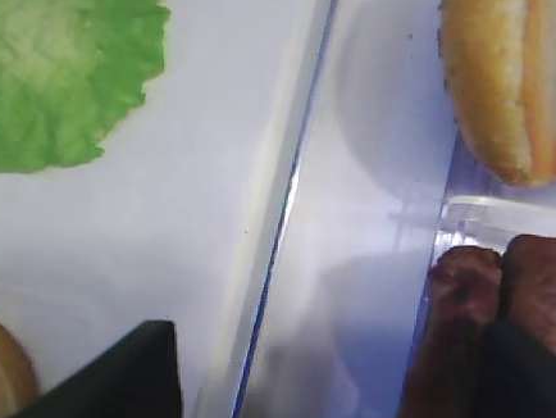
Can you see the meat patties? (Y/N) Y
